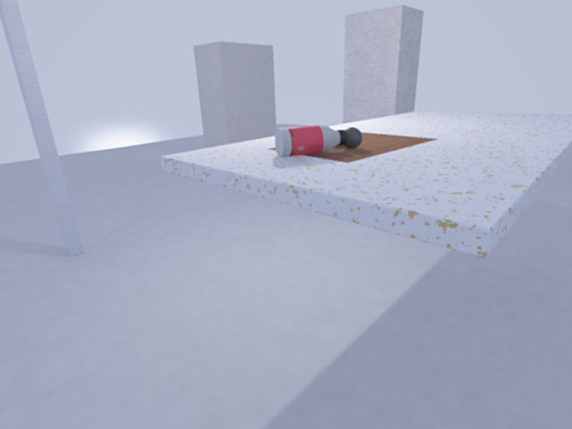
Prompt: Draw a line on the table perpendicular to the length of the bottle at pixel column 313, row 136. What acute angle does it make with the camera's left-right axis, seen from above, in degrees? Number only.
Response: 72

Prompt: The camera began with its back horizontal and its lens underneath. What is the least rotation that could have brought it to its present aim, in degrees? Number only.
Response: 69

